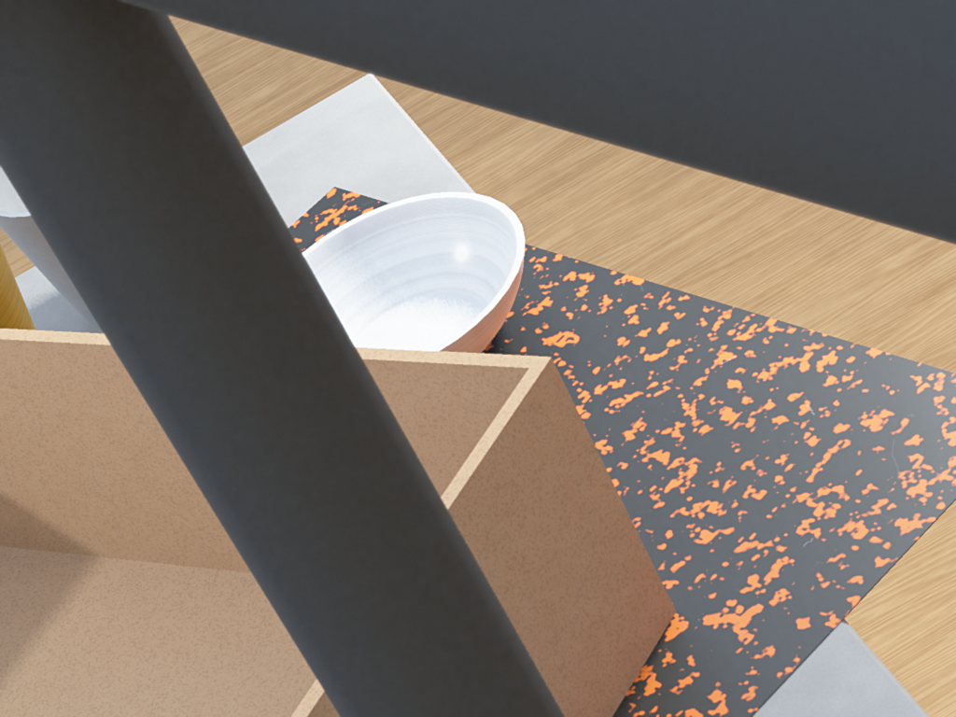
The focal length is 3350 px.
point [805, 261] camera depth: 9.4ft
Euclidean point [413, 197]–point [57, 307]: 0.7ft
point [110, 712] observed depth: 4.1ft
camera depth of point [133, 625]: 4.2ft
